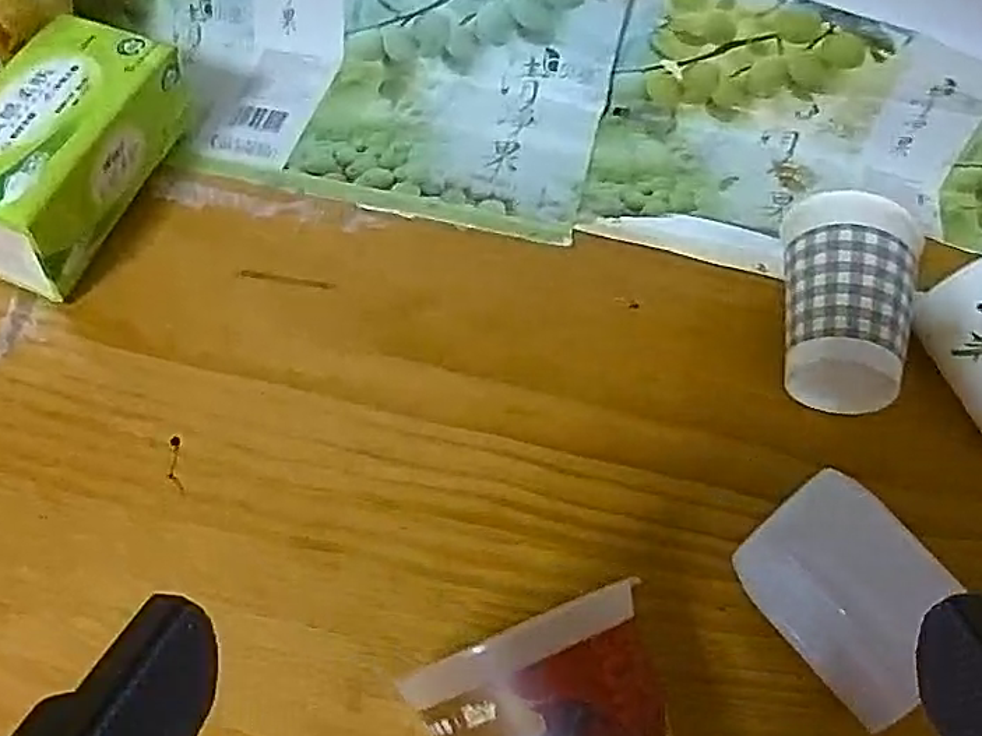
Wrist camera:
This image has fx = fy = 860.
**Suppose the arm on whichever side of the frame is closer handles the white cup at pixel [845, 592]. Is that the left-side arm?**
No

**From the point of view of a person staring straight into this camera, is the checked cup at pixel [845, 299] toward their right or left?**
Left

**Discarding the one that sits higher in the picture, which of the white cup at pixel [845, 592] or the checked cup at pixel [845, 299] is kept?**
The white cup

